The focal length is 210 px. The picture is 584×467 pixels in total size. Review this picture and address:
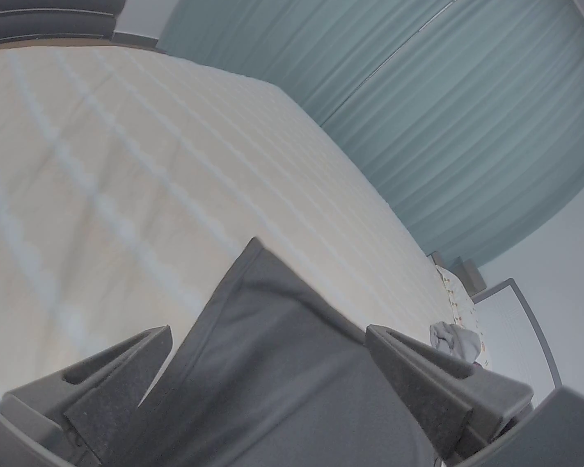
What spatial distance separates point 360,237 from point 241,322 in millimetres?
409

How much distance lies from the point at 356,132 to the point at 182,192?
4.522ft

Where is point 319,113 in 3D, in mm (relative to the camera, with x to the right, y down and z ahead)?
(196, -797, 1310)

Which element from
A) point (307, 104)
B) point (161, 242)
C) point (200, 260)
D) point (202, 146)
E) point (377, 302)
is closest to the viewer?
point (161, 242)

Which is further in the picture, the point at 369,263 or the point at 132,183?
the point at 369,263

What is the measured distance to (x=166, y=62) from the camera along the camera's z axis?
0.36 metres

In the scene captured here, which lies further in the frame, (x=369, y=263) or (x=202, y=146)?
(x=369, y=263)

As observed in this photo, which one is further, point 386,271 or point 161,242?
point 386,271

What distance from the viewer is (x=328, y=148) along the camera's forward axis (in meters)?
0.87

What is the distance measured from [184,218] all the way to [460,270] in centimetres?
205.6

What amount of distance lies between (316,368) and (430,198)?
5.180 feet

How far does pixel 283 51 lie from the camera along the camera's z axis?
1145 millimetres

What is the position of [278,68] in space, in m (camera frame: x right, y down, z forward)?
(-0.068, -1.116, 1.215)

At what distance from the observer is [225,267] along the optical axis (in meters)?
0.20

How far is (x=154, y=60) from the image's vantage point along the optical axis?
1.078 ft

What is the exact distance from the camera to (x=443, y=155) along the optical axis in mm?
1218

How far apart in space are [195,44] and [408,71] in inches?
62.73

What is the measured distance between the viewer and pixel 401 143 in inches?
49.82

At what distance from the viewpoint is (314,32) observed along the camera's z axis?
1034 millimetres

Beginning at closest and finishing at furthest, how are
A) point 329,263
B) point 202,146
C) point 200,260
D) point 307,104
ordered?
1. point 200,260
2. point 202,146
3. point 329,263
4. point 307,104

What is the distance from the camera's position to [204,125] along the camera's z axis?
31.5cm

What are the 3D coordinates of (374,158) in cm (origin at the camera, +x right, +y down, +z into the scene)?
(56.9, -50.1, 136.7)

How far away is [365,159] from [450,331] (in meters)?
1.17
